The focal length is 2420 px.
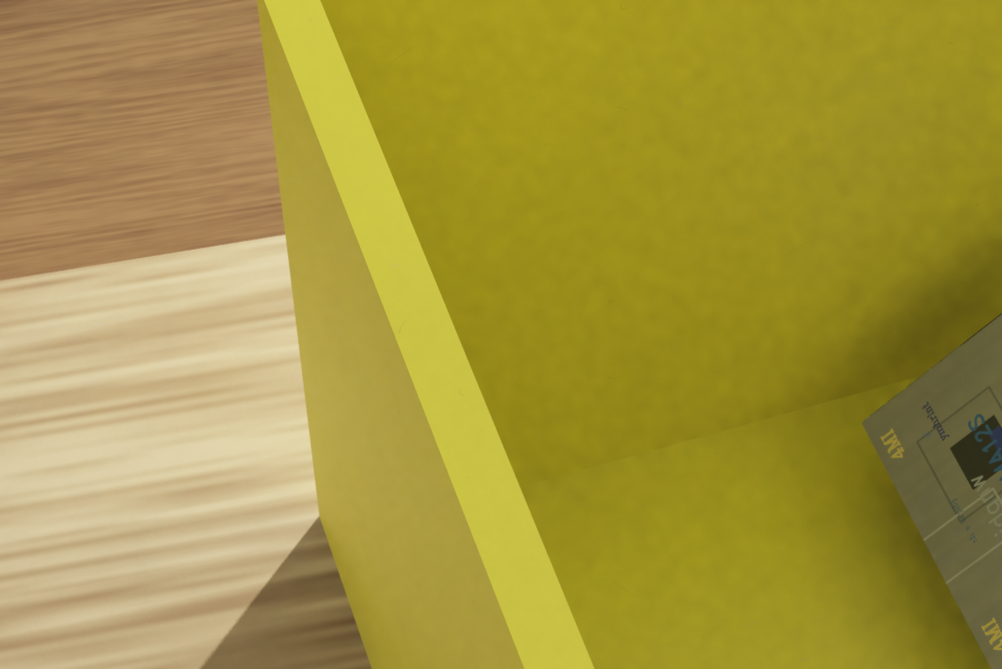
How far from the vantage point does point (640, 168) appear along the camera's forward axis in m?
0.49

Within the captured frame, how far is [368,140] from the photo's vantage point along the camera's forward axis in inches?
15.99

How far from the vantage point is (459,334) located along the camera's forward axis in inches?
20.24

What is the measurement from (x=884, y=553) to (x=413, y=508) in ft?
0.58

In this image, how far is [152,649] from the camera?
54.2 centimetres

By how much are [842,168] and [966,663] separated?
4.48 inches

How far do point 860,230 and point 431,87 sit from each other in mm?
123

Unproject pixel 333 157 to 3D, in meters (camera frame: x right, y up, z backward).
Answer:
(-0.028, 0.029, -0.404)

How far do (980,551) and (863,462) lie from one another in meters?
0.06

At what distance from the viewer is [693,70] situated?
1.557 ft

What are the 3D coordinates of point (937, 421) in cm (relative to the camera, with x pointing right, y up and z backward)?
(9.6, -1.9, -53.5)

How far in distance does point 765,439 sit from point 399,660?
12.8 centimetres

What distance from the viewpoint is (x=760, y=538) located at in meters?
0.56

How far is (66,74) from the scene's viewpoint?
1.73 m

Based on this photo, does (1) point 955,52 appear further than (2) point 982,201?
No

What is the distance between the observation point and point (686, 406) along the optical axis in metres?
0.56

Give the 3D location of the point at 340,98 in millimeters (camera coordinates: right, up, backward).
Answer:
(-27, 40, -412)

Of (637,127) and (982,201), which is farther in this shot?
(982,201)

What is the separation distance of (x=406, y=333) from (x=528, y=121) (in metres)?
0.10

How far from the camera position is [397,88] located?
45.2cm
